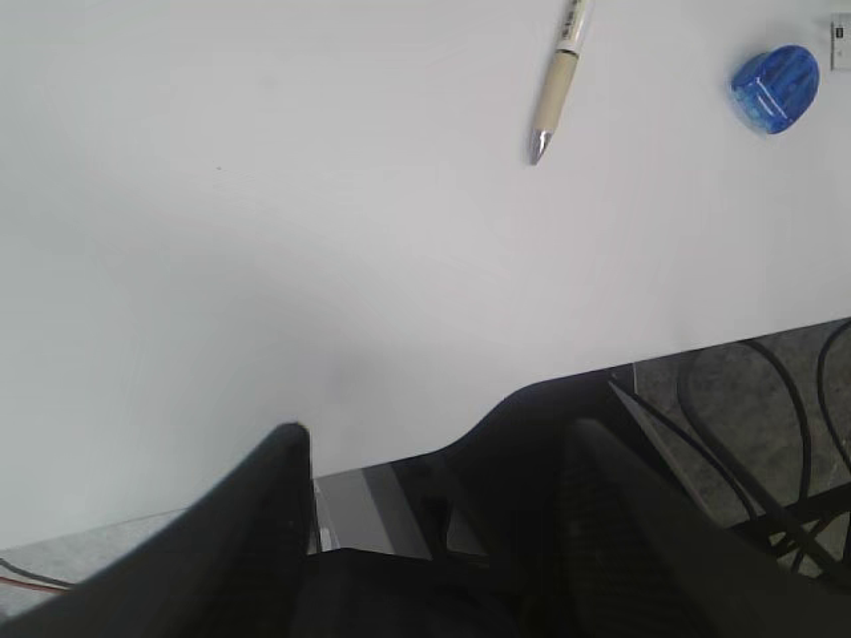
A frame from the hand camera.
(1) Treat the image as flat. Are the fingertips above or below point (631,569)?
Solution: above
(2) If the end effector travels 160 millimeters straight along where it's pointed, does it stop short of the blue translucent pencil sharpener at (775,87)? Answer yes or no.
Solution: yes
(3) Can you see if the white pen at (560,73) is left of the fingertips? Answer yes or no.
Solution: no
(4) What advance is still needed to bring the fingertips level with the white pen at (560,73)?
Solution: about 9.2 inches
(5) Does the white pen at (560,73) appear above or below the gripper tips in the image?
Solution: above
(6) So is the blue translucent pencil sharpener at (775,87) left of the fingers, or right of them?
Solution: right
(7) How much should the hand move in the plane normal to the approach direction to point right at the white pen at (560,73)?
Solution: 2.4 inches right, 2.4 inches up
